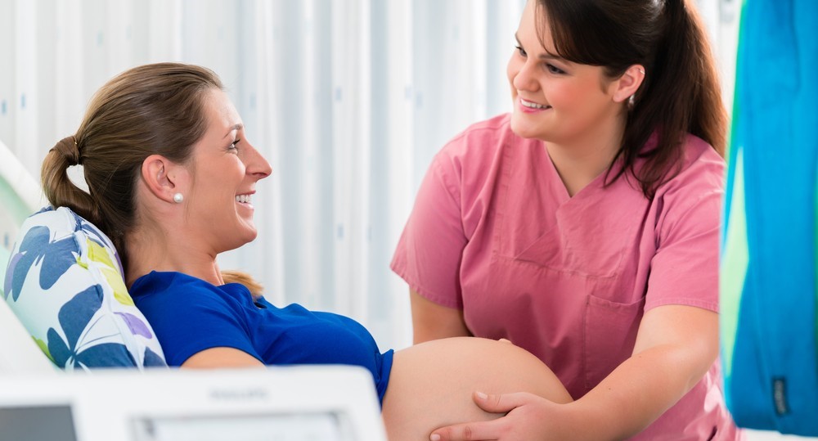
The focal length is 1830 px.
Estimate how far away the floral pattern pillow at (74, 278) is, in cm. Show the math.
Edge pixels: (49, 206), (126, 368)
Actual span: about 19.0 cm
Span in the image = sqrt((126 - 49)^2 + (368 - 206)^2) = 179 px
Depth = focal length * actual span / span in the image = 1830 * 19.0 / 179 = 194.2 cm
